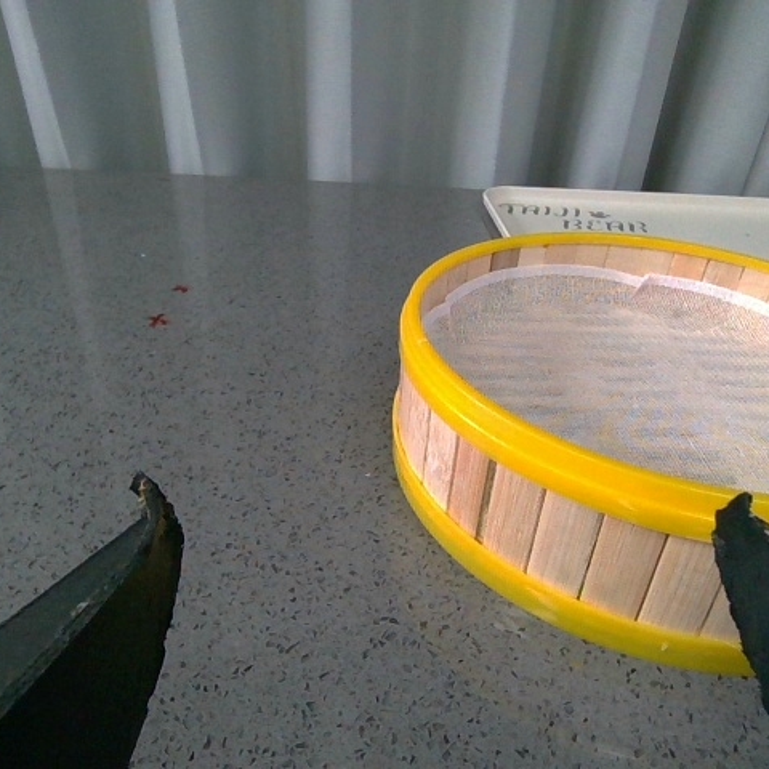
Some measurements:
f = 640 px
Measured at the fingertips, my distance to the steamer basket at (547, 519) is 10.5 cm.
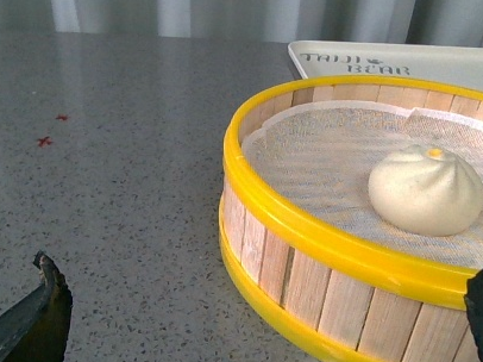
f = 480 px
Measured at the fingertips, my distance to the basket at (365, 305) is 10.2 cm.
